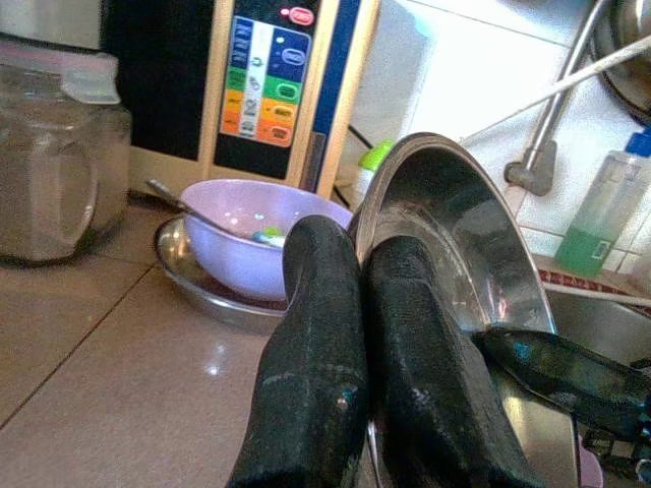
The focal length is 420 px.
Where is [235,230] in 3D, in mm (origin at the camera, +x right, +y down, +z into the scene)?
(-76, -11, 333)

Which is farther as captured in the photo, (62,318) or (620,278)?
(620,278)

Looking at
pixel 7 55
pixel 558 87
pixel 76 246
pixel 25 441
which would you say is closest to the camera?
pixel 25 441

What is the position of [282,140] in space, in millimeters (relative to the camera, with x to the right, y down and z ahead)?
(-43, -95, 378)

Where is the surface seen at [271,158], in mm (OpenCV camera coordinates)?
(-54, -80, 384)

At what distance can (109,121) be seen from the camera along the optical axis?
284 mm

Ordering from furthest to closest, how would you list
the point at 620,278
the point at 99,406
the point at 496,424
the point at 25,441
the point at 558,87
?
the point at 620,278
the point at 558,87
the point at 99,406
the point at 25,441
the point at 496,424

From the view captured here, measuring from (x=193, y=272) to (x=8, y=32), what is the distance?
0.561 feet

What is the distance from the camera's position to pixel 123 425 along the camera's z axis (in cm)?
19.6

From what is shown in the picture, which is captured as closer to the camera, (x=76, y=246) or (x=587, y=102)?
(x=76, y=246)

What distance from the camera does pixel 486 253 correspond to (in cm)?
21.5

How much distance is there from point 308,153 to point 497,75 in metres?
0.298

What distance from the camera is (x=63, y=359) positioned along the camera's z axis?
8.76 inches

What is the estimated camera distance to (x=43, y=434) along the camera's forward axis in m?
0.183

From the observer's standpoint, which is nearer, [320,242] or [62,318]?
[320,242]

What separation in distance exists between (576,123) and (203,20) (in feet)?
1.573

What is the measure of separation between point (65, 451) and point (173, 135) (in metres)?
0.273

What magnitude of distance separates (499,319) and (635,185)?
0.441 metres

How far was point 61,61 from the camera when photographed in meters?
0.247

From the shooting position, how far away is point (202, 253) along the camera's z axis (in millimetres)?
277

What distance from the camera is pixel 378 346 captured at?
0.068 meters

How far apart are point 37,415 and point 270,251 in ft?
0.462

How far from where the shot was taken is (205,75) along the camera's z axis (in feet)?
1.164
